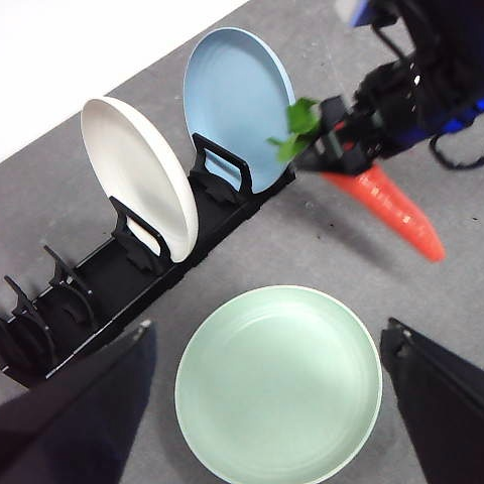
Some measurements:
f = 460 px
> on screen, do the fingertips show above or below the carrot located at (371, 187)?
below
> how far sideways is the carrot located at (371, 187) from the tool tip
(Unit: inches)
right 3 inches
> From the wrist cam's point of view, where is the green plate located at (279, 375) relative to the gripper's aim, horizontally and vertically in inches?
right 0 inches and down 9 inches
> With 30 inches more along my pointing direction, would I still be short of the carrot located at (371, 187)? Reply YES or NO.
NO
